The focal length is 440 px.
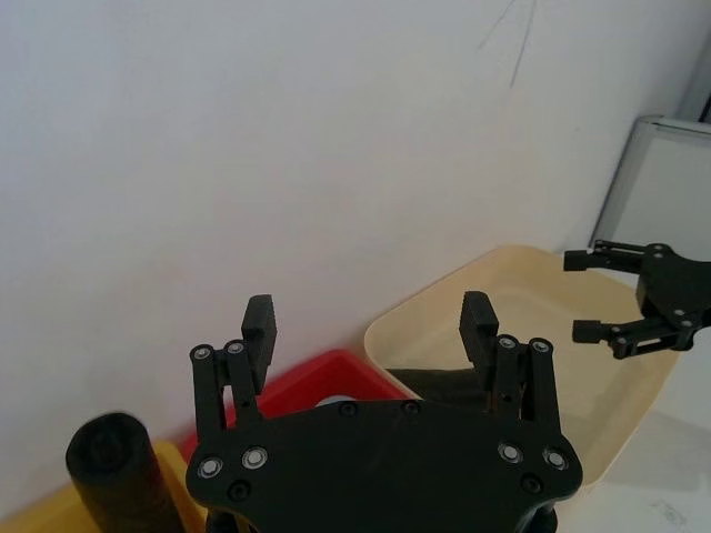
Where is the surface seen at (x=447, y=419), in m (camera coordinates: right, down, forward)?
(0.025, 0.041, 0.117)

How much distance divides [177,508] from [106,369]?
12.2cm

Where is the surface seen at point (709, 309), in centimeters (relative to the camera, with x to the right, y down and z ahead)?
(23.7, 2.8, 28.9)

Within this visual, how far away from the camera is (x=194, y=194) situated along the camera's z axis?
285 millimetres

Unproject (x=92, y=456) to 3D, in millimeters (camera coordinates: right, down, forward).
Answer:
(-145, 105, 240)

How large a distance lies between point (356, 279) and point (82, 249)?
255mm

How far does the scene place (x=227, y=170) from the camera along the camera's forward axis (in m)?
0.294

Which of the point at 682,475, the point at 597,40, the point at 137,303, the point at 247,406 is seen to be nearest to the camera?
the point at 247,406

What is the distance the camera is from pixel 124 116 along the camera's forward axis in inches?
9.27

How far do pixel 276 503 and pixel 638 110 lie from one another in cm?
94.8

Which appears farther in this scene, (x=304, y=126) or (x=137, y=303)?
(x=304, y=126)

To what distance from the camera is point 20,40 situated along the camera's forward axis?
195 mm

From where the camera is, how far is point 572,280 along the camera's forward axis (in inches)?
25.41

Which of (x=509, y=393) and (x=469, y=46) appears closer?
(x=509, y=393)

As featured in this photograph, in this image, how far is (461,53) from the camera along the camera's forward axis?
0.404 m

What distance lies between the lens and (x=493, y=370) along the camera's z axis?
14.8 cm

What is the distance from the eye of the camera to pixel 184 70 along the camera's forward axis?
0.813 feet

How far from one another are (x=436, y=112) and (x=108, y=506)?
0.396 metres

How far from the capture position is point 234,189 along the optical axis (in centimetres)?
30.4

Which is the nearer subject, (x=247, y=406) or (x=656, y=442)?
(x=247, y=406)

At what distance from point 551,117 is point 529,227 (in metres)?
0.182

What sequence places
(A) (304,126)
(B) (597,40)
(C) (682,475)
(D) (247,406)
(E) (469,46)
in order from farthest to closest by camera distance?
(B) (597,40), (C) (682,475), (E) (469,46), (A) (304,126), (D) (247,406)

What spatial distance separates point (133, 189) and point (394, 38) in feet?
0.747
